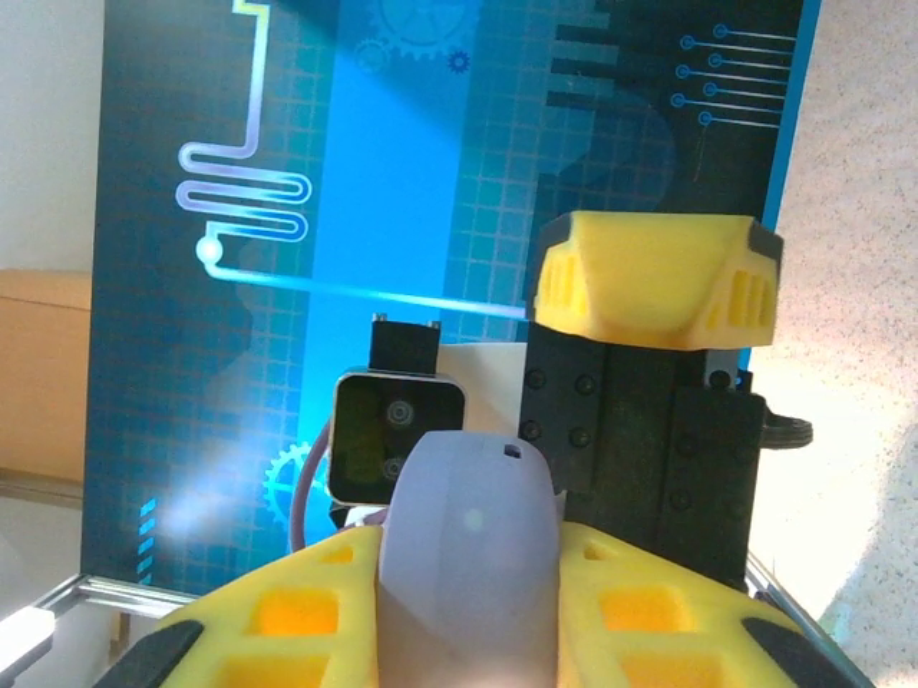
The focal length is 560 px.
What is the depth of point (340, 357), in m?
0.823
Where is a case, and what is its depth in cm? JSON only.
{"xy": [465, 561], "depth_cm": 7.4}
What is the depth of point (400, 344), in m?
0.185
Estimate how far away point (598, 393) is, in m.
0.167
